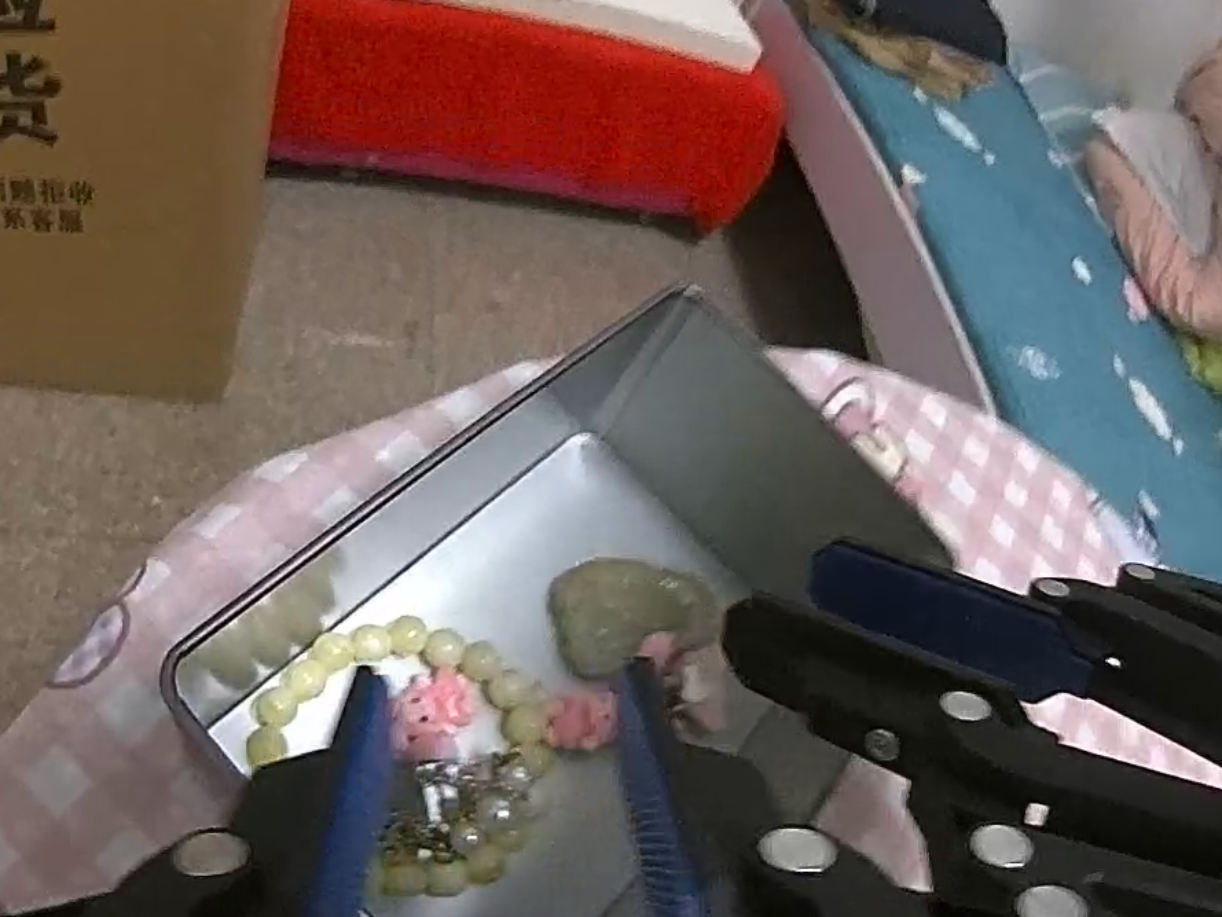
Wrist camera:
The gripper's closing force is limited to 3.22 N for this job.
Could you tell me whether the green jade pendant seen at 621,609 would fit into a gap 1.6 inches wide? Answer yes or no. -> yes
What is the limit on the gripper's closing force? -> 3.22 N
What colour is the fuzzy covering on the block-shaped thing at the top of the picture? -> Red
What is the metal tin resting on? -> The metal tin is resting on a pink and white checked cloth.
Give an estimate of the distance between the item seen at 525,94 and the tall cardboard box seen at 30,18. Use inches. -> 27.5 inches
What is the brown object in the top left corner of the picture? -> It is a cardboard box with Chinese writing printed on it.
